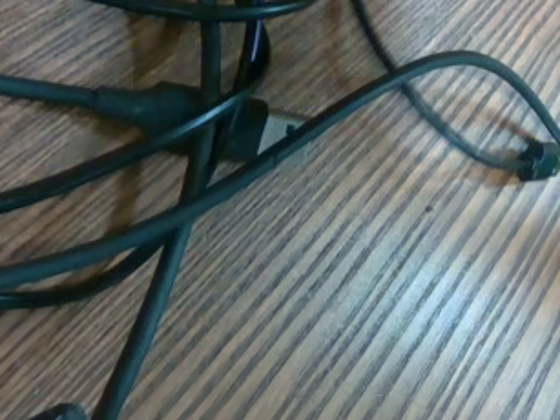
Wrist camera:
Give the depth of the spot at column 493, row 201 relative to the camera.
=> ~20.7 centimetres.
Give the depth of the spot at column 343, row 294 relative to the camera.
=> ~17.0 centimetres.
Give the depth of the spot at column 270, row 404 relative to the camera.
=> ~15.5 centimetres.
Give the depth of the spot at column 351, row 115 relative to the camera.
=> ~17.7 centimetres.
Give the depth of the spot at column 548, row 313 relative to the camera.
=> ~21.8 centimetres.
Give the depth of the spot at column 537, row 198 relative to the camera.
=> ~22.0 centimetres.
